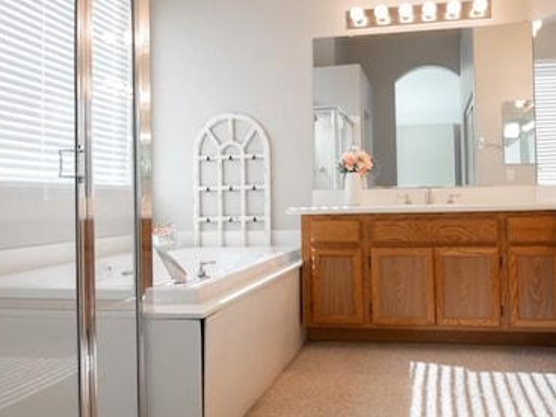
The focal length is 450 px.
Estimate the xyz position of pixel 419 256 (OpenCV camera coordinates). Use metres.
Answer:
(0.83, 0.28, 2.53)

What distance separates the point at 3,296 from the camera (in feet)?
5.88

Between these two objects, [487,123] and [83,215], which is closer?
[83,215]

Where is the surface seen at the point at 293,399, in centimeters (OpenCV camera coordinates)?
(8, 85, 204)

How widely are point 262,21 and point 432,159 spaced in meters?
1.64

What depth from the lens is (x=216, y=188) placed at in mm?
3497

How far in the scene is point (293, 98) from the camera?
3.31 metres

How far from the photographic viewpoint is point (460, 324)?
2.45 m

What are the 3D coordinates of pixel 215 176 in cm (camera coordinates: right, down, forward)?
(-45, -25, 353)

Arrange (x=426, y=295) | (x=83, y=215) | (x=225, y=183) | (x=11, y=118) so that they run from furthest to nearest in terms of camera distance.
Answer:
1. (x=225, y=183)
2. (x=426, y=295)
3. (x=11, y=118)
4. (x=83, y=215)

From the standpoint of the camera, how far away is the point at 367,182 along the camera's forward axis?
10.3 feet

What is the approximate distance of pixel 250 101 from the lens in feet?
11.2

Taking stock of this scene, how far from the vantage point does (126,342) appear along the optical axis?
1686mm

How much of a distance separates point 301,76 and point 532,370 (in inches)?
95.3

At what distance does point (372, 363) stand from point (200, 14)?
2.82 metres

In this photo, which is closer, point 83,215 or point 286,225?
point 83,215

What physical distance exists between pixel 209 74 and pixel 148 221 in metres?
2.02

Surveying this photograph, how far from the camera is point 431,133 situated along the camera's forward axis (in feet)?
9.85

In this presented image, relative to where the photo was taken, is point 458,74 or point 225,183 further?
point 225,183

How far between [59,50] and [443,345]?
243 cm

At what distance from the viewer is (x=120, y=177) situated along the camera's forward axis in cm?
175

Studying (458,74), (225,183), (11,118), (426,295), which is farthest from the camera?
(225,183)

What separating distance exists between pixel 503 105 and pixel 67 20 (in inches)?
99.4
